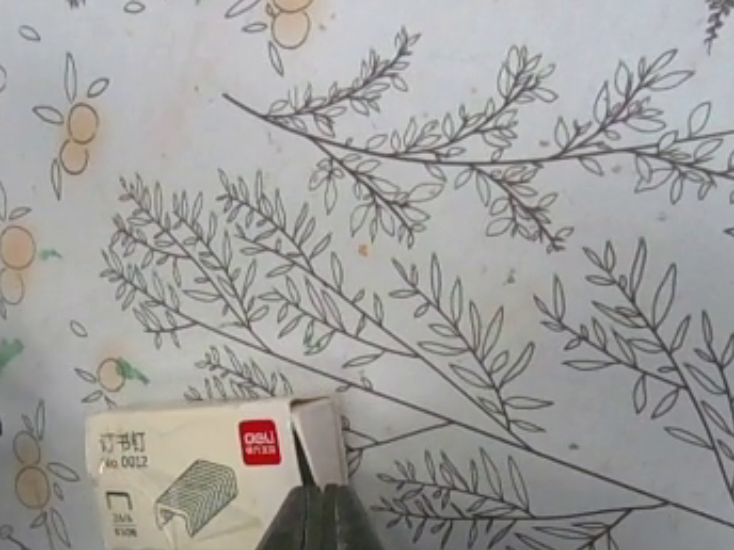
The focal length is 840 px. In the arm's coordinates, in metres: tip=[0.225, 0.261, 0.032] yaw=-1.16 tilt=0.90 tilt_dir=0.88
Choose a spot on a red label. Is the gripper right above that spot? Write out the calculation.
Red label: pixel (257, 431)
Going straight down, the gripper lands at: (374, 485)
Gap right in the image ~ -0.014 m
Gap up in the image ~ 0.011 m
Image right, in the arm's axes = (cos(yaw), sin(yaw)) = (cos(-1.16), sin(-1.16)) = (0.399, -0.917)
Image up, in the arm's axes = (-sin(yaw), cos(yaw)) = (0.917, 0.399)
Move = gap right * image right + gap up * image up = -0.014 * (0.399, -0.917) + 0.011 * (0.917, 0.399) = (0.005, 0.017) m
Goal = tip + move = (0.225, 0.261) + (0.005, 0.017) = (0.230, 0.278) m
Distance to move = sqrt(0.005**2 + 0.017**2) = 0.018 m
Lined up (within 0.02 m)? 0.018 < 0.02, so yes
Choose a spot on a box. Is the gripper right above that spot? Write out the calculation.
Box: pixel (195, 478)
Going straight down, the gripper lands at: (374, 485)
Gap right in the image ~ -0.029 m
Gap up in the image ~ 0.002 m
Image right, in the arm's axes = (cos(yaw), sin(yaw)) = (cos(-1.16), sin(-1.16)) = (0.399, -0.917)
Image up, in the arm's axes = (-sin(yaw), cos(yaw)) = (0.917, 0.399)
Move = gap right * image right + gap up * image up = -0.029 * (0.399, -0.917) + 0.002 * (0.917, 0.399) = (-0.010, 0.027) m
Goal = tip + move = (0.225, 0.261) + (-0.010, 0.027) = (0.215, 0.288) m
Distance to move = sqrt((-0.010)**2 + 0.027**2) = 0.029 m
Lined up (within 0.02 m)? 0.029 >= 0.02, so no
